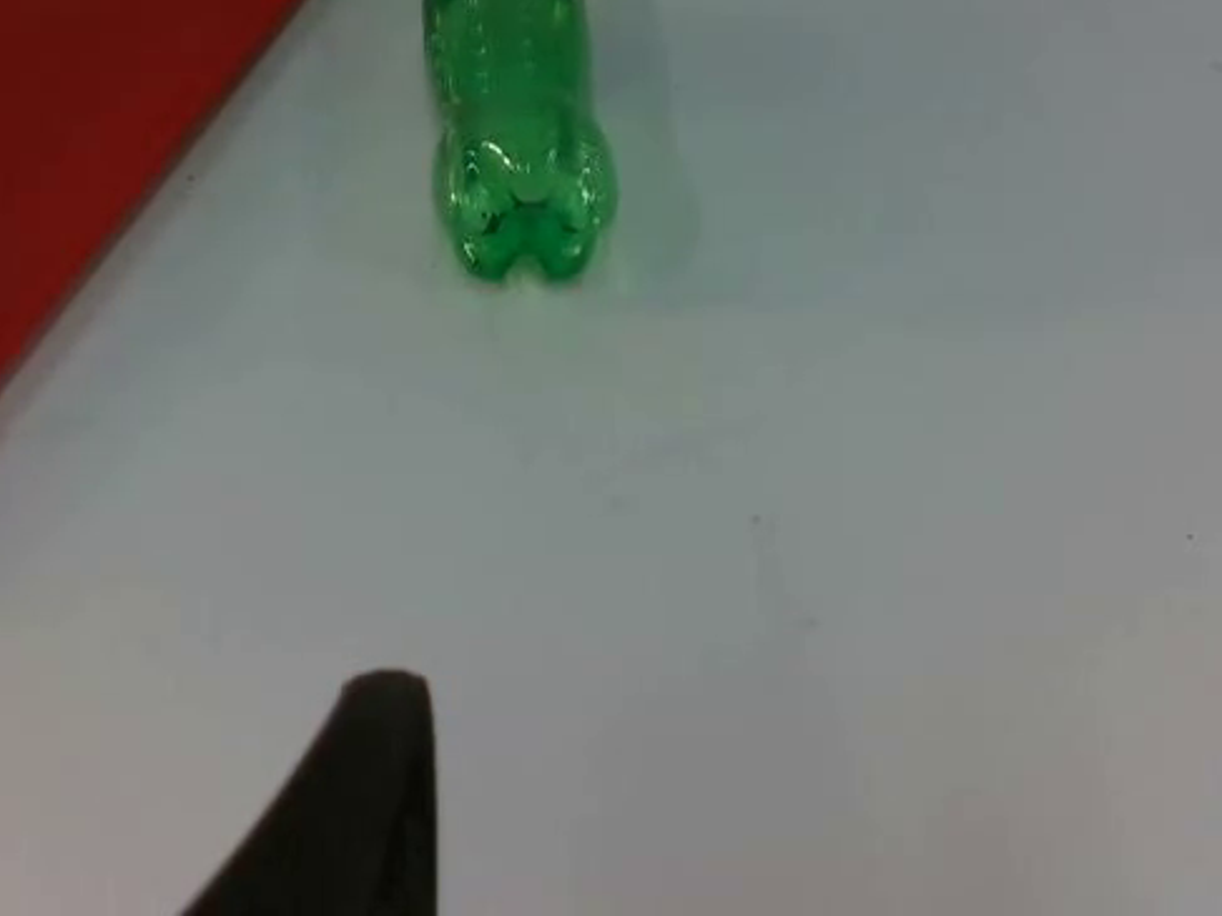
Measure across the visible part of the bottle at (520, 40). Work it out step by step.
Real span ≈ 5.6 cm
Endpoints: (428, 47), (588, 36)
Span in the image = √((588 - 428)² + (47 - 36)²) = 160 px
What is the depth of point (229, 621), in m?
0.434
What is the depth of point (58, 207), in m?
0.544
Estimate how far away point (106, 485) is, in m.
0.467
